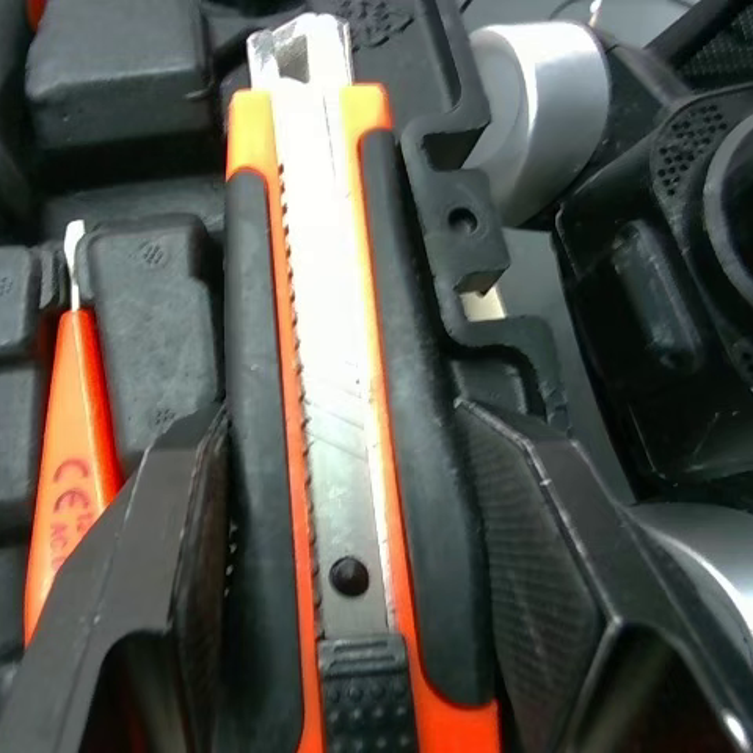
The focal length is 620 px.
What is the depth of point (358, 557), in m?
0.085
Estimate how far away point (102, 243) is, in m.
0.109
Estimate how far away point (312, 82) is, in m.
0.112
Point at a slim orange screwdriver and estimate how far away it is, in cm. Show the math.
Position in the image: (82, 477)
Edges: (46, 431), (113, 438)
Size in the image = √((113 - 46)² + (438 - 431)²) = 67 px
Real size ≈ 1.1 cm
Distance = focal length · real size / size in the image = 620 · 1.1 / 67 = 10.2 cm
